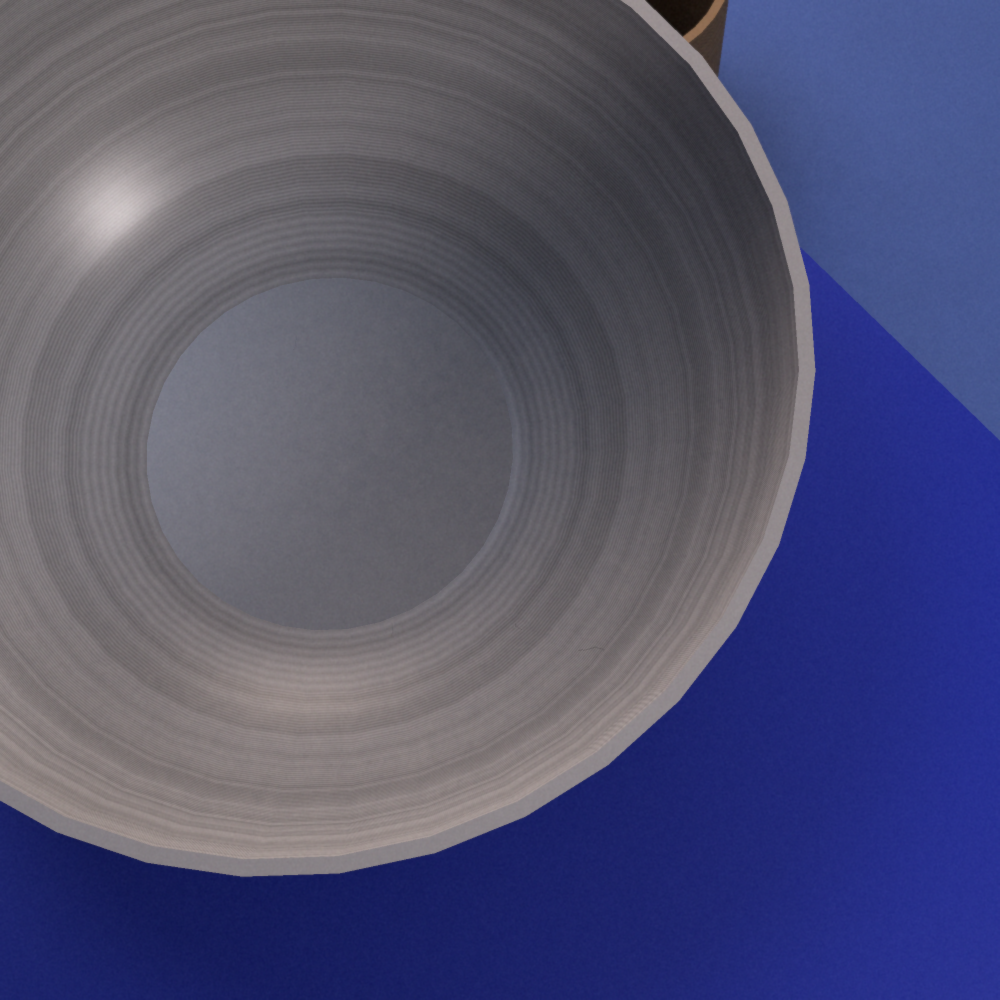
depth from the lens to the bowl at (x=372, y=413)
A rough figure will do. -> 18 inches.
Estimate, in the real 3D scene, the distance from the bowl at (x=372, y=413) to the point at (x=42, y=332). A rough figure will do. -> 3 inches.
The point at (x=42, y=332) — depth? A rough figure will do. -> 18 inches.
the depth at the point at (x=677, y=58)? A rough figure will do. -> 16 inches.
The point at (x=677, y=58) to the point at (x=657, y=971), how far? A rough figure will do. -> 7 inches.
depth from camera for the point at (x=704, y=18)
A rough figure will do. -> 28 inches.
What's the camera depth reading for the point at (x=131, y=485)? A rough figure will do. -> 18 inches.
